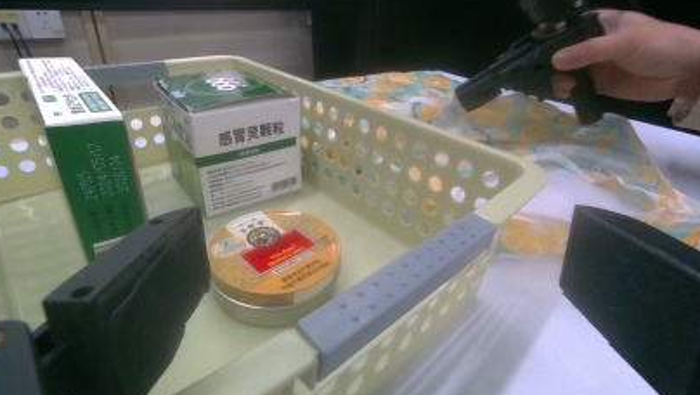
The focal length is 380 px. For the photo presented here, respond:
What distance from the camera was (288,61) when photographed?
71.11 inches

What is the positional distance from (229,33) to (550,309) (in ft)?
5.403

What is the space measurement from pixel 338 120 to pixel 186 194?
0.129 metres

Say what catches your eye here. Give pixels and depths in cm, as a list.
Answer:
- bag (586,144): 39.7 cm
- cream perforated basket (463,174): 20.2 cm
- round orange tin (274,262): 19.3 cm
- tall green carton (84,151): 15.6 cm
- white-and-green medicine box (234,144): 24.4 cm

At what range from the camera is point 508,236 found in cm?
26.6

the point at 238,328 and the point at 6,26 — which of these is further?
the point at 6,26

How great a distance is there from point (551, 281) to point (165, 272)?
23.0 cm

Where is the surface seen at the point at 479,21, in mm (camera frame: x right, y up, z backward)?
(314, 428, -911)

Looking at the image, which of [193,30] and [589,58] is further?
[193,30]

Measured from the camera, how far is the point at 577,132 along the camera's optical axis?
40.4 cm

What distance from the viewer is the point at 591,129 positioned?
39.6 cm

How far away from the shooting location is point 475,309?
0.209 meters

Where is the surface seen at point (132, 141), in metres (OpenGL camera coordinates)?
(-0.178, 0.046, -0.304)

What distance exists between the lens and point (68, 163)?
6.10 inches

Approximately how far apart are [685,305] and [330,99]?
227mm

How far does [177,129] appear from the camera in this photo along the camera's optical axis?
24.9 centimetres

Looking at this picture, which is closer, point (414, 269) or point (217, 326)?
point (414, 269)

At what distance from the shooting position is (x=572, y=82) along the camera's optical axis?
14.37 inches
